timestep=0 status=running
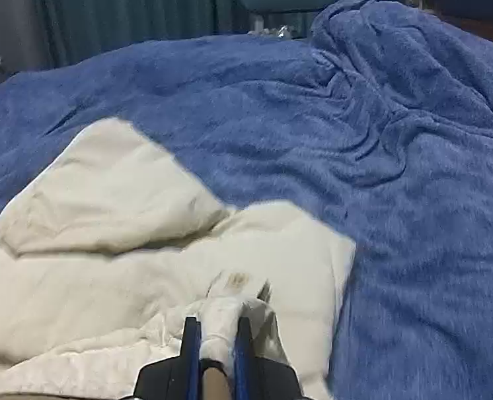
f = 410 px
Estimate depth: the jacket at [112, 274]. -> 40.4 centimeters
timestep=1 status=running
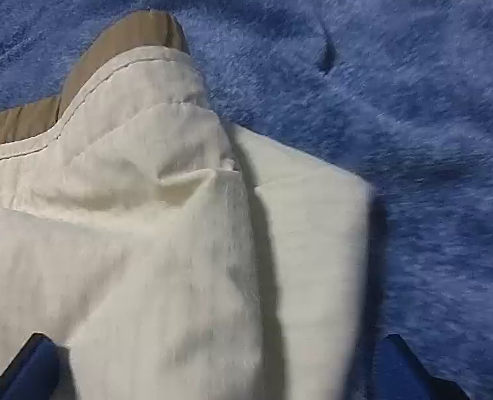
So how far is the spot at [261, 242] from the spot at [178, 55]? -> 7.1 centimeters
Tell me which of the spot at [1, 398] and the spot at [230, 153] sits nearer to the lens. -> the spot at [1, 398]
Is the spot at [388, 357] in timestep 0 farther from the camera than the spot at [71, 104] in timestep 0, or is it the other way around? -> the spot at [71, 104] in timestep 0
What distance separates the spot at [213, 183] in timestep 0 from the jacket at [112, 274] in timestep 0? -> 27.2 centimeters
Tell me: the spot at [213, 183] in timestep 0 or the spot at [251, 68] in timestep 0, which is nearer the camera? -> the spot at [213, 183] in timestep 0
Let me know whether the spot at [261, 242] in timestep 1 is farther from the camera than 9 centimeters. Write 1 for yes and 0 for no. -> 1
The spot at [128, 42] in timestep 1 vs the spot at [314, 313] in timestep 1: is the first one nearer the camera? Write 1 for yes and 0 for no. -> 0
